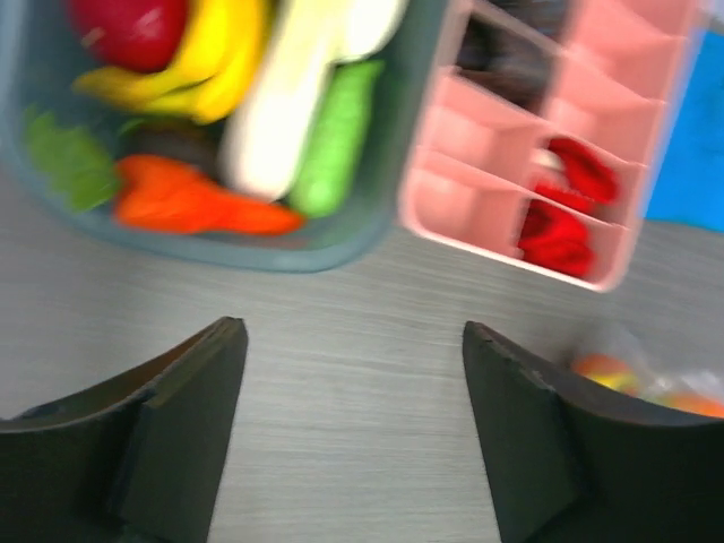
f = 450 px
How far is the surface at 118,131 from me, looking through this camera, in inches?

11.5 in

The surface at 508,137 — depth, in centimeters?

40.8 cm

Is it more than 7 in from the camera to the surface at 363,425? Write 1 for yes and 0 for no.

1

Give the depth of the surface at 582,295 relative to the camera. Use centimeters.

50.8 cm

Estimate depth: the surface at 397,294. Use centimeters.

42.1 cm

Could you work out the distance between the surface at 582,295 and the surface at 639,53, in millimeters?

253 mm

